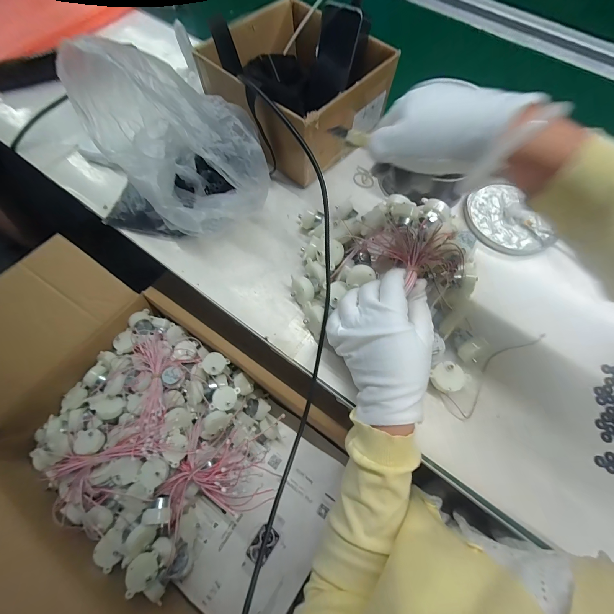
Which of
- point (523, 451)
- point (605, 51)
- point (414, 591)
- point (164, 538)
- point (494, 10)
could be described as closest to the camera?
point (414, 591)

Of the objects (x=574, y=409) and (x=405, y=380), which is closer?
(x=405, y=380)

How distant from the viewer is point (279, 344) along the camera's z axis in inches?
13.11

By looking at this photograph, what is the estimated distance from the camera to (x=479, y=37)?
59.0cm

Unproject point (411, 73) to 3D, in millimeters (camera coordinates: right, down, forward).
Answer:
(272, -609, 736)

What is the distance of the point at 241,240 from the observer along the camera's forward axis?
388 millimetres

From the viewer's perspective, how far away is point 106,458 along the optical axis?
1.168 ft

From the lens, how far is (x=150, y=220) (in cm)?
37.4

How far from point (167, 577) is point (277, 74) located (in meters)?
0.648

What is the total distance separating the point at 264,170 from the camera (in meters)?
0.311

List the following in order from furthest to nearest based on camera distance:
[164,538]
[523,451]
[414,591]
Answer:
[164,538] > [523,451] > [414,591]

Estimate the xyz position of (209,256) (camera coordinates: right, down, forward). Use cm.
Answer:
(-13.1, -6.8, 38.0)

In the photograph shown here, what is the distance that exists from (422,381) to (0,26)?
90.6cm

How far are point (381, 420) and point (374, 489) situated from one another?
60mm

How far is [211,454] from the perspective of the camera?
37.8 cm

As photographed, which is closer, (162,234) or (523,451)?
(523,451)

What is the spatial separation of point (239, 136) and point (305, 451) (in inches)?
16.72

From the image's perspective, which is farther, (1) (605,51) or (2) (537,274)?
(1) (605,51)

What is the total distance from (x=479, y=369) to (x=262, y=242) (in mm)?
314

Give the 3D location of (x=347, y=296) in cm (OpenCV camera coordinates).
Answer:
(4.3, -1.1, 29.7)

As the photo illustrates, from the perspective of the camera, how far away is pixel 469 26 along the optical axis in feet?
1.930

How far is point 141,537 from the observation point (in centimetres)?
33.2

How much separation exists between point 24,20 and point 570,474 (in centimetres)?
108.3
